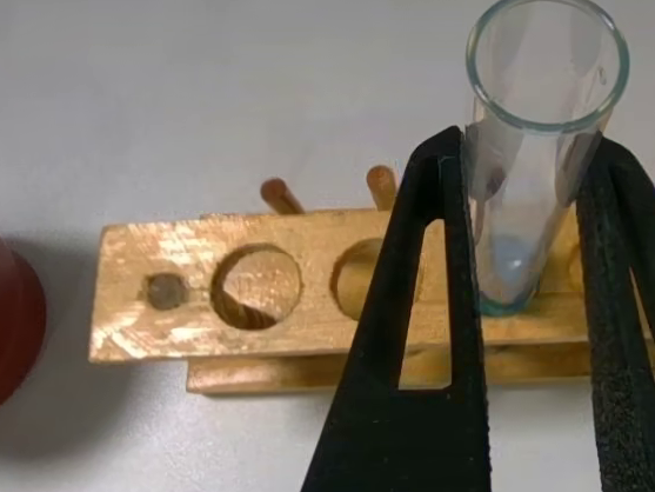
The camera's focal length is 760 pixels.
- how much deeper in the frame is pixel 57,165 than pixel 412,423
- about 24.5 cm
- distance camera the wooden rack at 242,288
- about 20.5 cm
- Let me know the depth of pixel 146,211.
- about 31.2 cm
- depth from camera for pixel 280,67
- about 32.1 cm
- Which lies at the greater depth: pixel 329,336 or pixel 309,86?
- pixel 309,86
